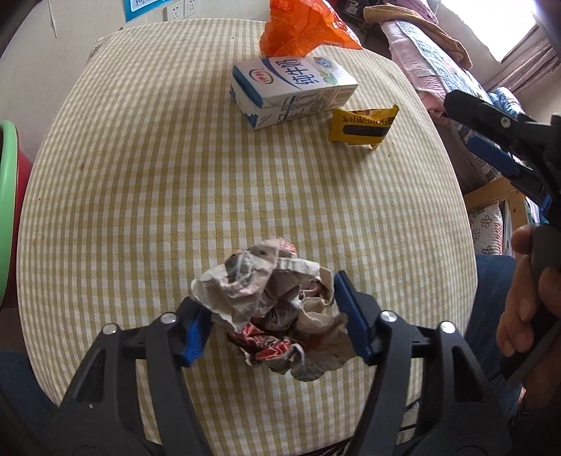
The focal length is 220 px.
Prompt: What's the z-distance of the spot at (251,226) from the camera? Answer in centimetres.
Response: 14cm.

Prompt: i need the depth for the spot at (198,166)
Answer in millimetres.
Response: 146mm.

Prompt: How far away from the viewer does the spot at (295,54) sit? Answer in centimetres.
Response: 16cm.

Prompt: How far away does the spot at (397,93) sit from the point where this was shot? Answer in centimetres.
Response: 26cm.

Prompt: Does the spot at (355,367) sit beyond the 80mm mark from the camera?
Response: Yes.

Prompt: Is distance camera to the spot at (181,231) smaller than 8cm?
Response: No.

